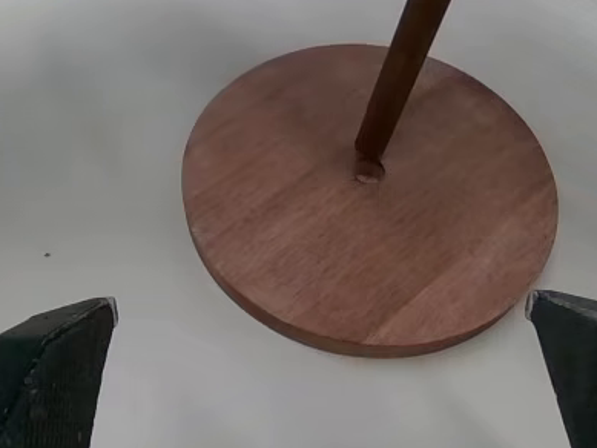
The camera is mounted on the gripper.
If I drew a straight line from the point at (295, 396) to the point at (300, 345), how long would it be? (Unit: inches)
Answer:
My estimate is 0.7 in.
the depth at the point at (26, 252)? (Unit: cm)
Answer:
I'd say 20.8 cm.
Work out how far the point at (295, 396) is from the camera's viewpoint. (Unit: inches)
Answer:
Depth: 7.3 in.
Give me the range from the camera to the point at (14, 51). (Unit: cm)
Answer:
The point at (14, 51) sits about 26.2 cm away.
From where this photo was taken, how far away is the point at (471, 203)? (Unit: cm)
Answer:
I'd say 22.0 cm.
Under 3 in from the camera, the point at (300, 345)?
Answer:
No
